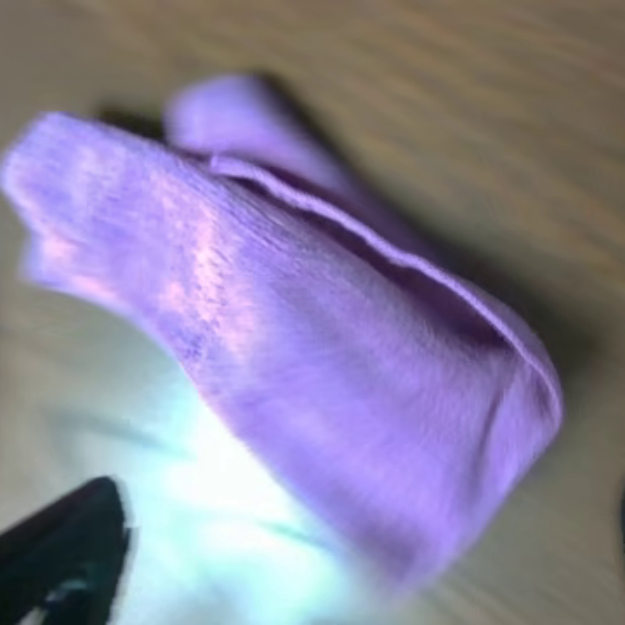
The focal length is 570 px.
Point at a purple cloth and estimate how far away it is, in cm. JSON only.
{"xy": [374, 374], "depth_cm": 25.3}
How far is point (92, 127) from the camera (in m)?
0.276
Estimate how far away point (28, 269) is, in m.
0.336
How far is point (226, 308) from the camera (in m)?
0.266
